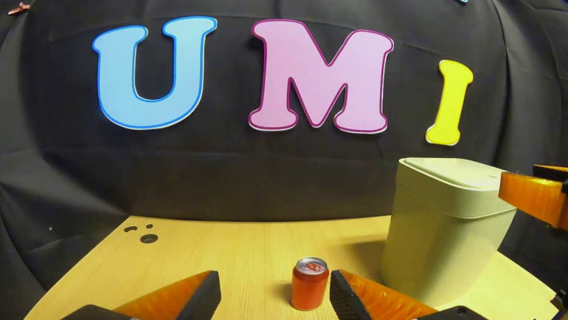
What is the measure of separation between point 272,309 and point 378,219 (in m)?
0.501

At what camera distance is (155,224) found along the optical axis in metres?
0.635

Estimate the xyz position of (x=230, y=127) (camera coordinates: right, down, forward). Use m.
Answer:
(-0.129, -0.090, 0.556)

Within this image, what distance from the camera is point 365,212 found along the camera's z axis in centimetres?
67.9

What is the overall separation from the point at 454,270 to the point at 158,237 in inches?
27.36

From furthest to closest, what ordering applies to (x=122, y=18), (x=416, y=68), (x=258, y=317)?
1. (x=416, y=68)
2. (x=122, y=18)
3. (x=258, y=317)

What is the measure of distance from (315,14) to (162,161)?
58.1 centimetres

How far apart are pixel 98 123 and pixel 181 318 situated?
0.634 m

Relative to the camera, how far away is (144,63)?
0.458 metres

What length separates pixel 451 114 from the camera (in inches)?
23.12

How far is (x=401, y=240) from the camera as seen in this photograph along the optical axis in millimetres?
367

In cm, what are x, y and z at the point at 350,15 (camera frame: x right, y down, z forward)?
(17.4, -42.5, 48.6)

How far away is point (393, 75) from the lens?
54.3cm

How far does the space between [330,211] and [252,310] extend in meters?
0.398

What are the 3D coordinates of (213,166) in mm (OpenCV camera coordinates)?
(-181, 18, 589)

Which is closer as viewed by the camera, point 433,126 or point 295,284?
point 295,284

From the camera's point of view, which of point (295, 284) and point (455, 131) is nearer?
point (295, 284)

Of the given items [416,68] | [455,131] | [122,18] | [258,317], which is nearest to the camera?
[258,317]

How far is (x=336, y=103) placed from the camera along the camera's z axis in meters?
0.559

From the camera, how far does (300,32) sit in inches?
19.42

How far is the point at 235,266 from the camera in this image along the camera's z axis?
0.482m

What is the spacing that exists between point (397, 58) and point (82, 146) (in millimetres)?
918

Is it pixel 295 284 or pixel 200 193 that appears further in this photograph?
pixel 200 193
